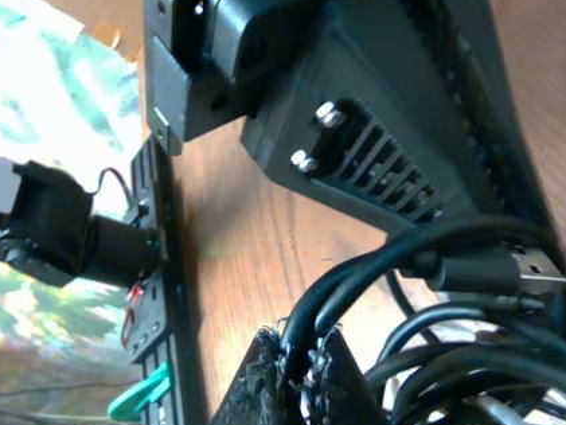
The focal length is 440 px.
Between the point at (515, 190) and the point at (242, 285), the one that lies farther from the camera is the point at (242, 285).
Relative to the camera, the point at (414, 297) sits at a depth of 23.7 centimetres.
From the lens, the point at (269, 209) is about 36.3 centimetres away.
The scene depth at the point at (20, 105) is 88.2 centimetres.
